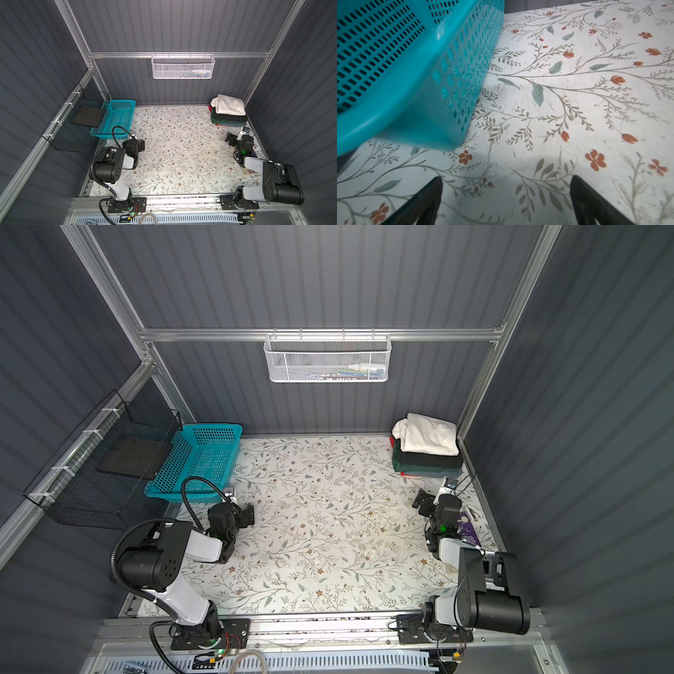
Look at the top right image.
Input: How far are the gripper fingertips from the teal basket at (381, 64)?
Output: 291 mm
